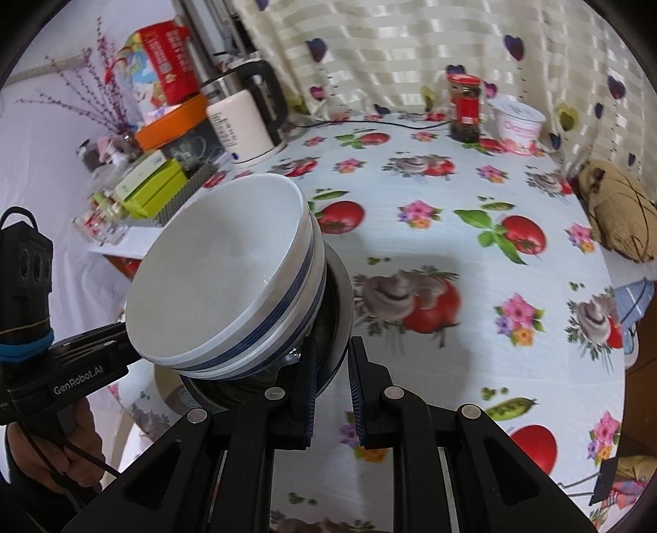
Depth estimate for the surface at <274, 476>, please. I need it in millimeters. Around 169 millimeters.
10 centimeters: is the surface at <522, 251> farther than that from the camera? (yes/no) Yes.
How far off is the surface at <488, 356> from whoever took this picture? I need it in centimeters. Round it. The surface at <488, 356> sits about 18 centimeters away.
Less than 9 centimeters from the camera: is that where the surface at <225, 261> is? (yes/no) No.
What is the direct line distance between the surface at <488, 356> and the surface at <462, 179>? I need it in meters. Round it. The distance is about 0.27 meters.
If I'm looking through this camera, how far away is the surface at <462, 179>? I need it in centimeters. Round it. I'd say 32 centimeters.
